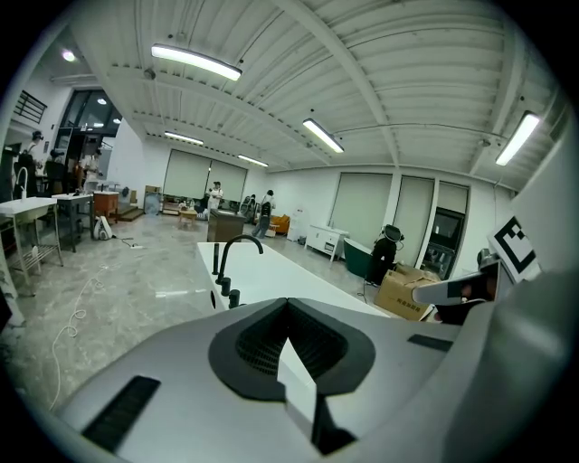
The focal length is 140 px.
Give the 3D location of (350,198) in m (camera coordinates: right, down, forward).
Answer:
(1.895, -1.038, 3.734)

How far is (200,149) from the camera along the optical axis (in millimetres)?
4201

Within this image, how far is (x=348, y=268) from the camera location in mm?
3027

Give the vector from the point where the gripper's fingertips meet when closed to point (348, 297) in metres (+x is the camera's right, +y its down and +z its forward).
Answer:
(0.404, 0.372, 0.695)

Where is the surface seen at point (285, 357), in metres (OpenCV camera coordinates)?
(-0.003, 0.408, 0.356)

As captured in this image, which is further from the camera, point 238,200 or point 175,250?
point 238,200

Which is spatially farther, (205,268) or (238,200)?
(238,200)

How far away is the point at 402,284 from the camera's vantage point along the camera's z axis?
1.484m

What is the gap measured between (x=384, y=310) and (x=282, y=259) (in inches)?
69.16

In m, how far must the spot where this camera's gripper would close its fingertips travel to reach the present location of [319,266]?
3.033

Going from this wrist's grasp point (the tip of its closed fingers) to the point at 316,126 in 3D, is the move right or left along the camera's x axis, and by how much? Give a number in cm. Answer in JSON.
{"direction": "right", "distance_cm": 50.9}

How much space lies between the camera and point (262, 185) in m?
5.760

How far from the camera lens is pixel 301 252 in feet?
12.138

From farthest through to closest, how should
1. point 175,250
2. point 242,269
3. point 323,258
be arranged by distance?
point 323,258
point 175,250
point 242,269

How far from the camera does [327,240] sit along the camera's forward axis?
361.1cm

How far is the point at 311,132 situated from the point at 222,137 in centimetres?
280.4

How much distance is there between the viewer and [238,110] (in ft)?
6.493

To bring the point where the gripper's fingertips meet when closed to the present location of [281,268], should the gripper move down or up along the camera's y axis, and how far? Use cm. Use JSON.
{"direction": "down", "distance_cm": 26.8}

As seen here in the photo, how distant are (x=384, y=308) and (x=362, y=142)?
331.0cm

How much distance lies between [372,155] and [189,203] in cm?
631.9

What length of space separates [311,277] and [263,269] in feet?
1.700

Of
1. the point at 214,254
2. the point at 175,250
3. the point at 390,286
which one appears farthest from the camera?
the point at 175,250

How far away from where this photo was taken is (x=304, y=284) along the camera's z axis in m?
1.018

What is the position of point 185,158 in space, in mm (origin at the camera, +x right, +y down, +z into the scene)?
(-3775, -2831, 4075)

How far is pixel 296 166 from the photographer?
5065 millimetres

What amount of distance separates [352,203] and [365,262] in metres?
1.857

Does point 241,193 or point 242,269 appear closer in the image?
point 242,269
